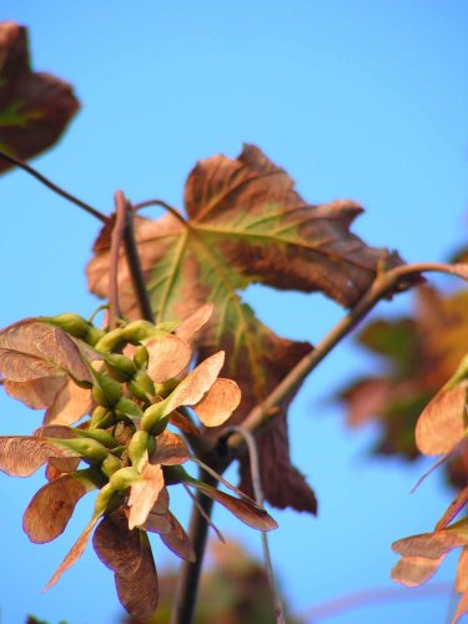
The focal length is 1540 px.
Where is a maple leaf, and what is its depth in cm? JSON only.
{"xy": [235, 260], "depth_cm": 49.6}
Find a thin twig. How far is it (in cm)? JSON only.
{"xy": [115, 257], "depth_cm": 38.7}
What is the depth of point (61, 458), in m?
0.307
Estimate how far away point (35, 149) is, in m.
0.504
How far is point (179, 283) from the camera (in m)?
0.490
